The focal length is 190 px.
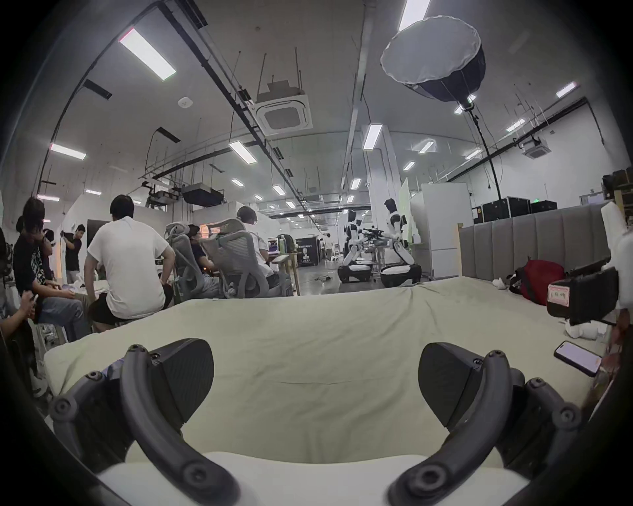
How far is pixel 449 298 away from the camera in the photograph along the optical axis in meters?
0.71

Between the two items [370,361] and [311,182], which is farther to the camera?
[311,182]

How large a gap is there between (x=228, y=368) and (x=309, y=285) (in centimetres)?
388.3

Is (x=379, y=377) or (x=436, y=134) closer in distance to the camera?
(x=379, y=377)

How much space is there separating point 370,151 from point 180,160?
7.33m

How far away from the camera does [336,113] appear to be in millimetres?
4714

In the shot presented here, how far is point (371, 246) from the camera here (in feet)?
13.25

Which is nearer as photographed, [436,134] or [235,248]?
[235,248]

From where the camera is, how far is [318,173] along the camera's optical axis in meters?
8.09

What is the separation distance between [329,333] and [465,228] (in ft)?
3.68

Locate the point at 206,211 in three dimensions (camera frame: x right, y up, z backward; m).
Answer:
(-4.613, 1.746, -6.893)

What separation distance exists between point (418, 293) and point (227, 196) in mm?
8291

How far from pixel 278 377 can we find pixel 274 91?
3741 millimetres

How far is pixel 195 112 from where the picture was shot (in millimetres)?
3600

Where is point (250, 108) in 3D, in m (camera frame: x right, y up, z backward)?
(-1.139, 2.485, -2.457)

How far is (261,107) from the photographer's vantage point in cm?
247.7

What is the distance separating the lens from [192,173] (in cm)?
633.0

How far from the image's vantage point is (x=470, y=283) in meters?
0.85

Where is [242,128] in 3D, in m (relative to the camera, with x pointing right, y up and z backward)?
(-2.363, 3.939, -4.785)

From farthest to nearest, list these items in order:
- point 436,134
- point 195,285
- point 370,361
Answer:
point 436,134 > point 195,285 > point 370,361

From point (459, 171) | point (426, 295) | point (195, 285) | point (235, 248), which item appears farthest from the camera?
point (459, 171)

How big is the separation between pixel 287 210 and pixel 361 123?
489.1 cm

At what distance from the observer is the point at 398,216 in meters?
2.90
